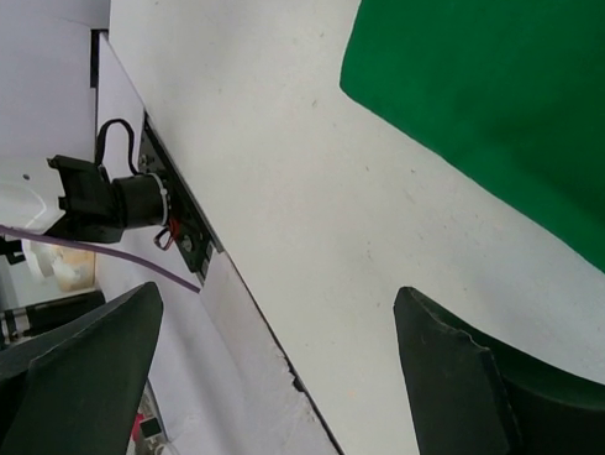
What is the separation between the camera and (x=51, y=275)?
1.038 meters

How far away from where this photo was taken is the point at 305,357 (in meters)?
0.405

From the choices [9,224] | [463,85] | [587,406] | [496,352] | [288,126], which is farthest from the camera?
[9,224]

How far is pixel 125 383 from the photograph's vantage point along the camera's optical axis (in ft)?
0.382

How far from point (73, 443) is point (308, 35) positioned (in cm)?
30.3

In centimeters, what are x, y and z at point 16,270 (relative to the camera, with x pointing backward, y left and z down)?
(-214.1, 128.7, 19.2)

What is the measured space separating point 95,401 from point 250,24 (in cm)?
35.3

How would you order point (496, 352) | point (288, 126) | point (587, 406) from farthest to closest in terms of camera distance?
point (288, 126) > point (496, 352) > point (587, 406)

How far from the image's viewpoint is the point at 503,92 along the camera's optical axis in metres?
0.210

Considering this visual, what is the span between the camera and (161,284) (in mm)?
707

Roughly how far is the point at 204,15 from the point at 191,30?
3.2cm

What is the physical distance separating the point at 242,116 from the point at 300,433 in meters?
0.286

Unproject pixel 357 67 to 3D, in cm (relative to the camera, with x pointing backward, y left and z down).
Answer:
(-26.4, -3.0, -8.6)

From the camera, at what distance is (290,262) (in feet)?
1.309

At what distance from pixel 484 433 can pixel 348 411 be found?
30.5 centimetres

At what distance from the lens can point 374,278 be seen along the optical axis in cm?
31.9

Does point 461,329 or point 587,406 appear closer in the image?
point 587,406

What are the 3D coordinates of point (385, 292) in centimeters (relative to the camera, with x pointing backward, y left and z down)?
(-31.2, -5.4, 4.2)

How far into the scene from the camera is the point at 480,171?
0.225 metres

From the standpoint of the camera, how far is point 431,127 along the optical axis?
244mm

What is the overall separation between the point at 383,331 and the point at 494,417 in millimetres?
247

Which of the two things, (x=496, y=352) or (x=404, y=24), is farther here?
(x=404, y=24)

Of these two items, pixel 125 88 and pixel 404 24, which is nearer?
pixel 404 24
